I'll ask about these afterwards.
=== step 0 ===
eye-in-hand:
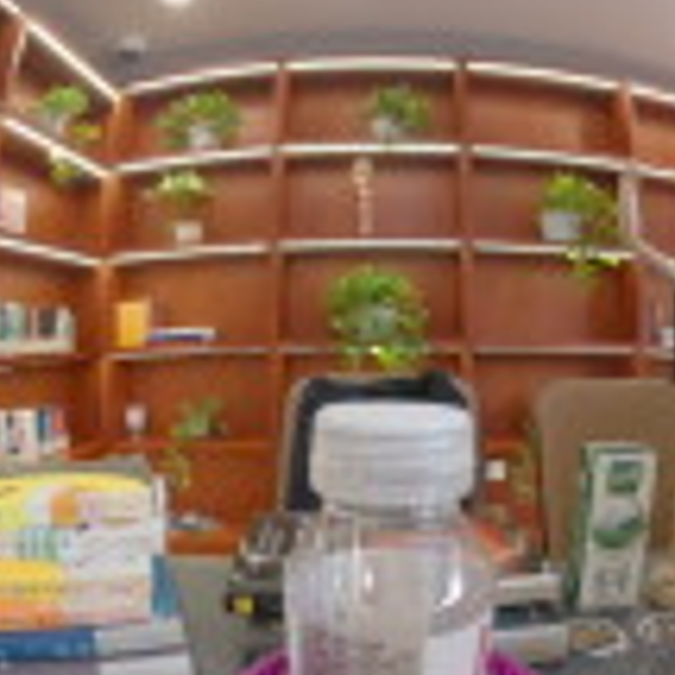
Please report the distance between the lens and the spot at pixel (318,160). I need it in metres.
2.48
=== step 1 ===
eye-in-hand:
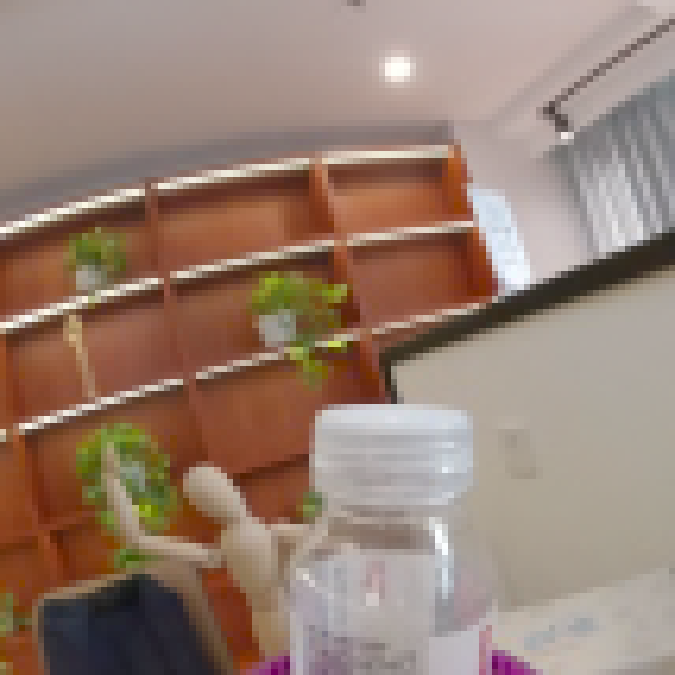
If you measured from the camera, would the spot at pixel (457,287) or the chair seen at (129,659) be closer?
chair seen at (129,659)
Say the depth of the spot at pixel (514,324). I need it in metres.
0.87
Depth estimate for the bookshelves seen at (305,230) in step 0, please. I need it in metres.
2.48
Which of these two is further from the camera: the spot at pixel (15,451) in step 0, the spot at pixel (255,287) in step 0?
spot at pixel (255,287) in step 0
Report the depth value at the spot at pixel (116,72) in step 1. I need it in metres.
1.73
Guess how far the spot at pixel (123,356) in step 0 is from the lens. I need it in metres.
2.50
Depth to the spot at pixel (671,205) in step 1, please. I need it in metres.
2.29
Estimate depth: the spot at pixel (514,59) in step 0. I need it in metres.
2.36
